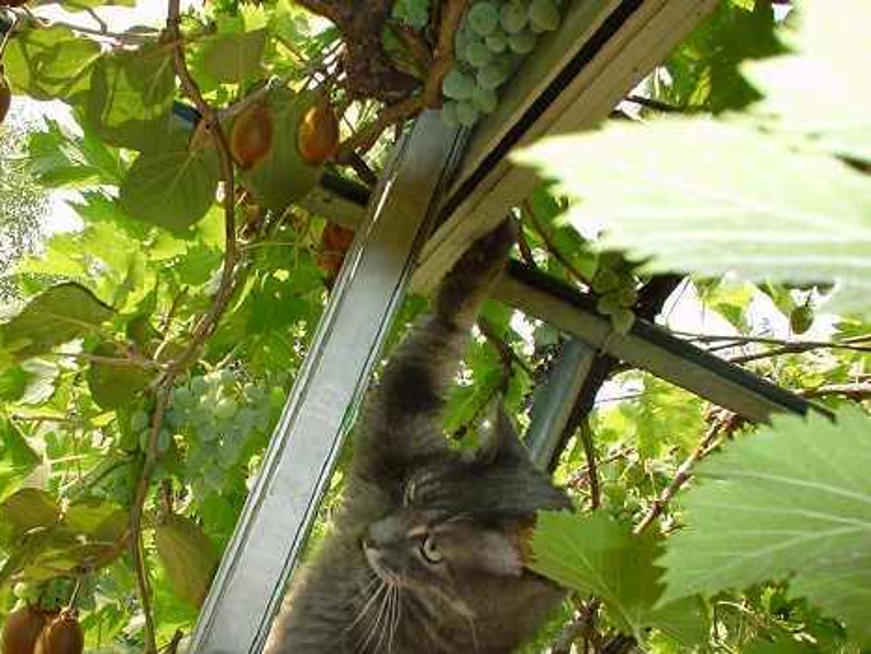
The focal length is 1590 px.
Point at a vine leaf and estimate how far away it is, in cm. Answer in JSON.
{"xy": [613, 572], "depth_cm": 93.5}
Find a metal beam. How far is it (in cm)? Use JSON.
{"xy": [322, 404], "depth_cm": 107.3}
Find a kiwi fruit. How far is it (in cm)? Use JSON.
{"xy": [58, 647], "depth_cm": 119.6}
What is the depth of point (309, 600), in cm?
147.1
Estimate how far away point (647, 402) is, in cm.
172.7
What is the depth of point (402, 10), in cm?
109.2
